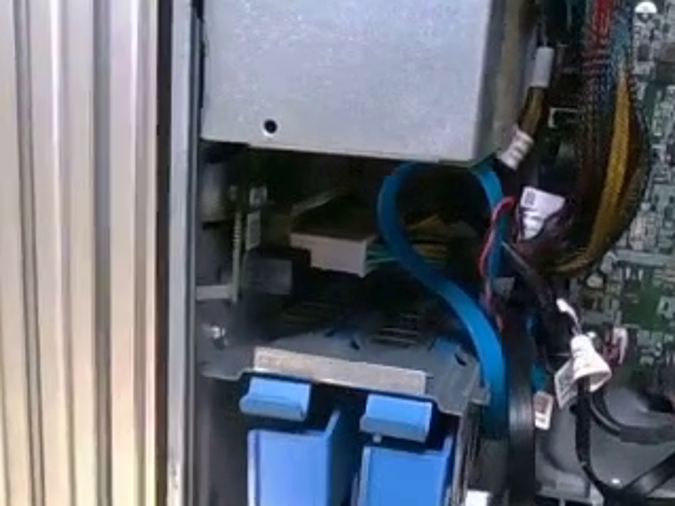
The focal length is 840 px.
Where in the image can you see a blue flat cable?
(470, 308)

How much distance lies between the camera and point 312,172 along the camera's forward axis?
9.54 inches

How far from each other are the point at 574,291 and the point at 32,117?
254 millimetres

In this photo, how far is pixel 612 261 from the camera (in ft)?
1.025

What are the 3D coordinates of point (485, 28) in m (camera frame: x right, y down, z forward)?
(0.030, -0.045, 0.176)

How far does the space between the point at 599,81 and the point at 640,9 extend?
0.082 m

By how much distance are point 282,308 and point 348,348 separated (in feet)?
0.126

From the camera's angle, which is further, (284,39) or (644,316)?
(644,316)

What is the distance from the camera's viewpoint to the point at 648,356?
31.7 cm

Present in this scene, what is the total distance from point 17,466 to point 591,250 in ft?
1.042

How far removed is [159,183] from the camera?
19.5cm

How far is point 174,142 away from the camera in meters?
0.192

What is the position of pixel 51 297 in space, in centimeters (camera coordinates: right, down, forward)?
(-13.8, 2.2, 40.4)

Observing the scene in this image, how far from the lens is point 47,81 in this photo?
0.387m

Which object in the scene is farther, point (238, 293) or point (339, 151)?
point (238, 293)

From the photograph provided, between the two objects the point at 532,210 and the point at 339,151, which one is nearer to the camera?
the point at 339,151

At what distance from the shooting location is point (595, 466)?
0.337 metres

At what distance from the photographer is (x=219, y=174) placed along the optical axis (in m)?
0.215
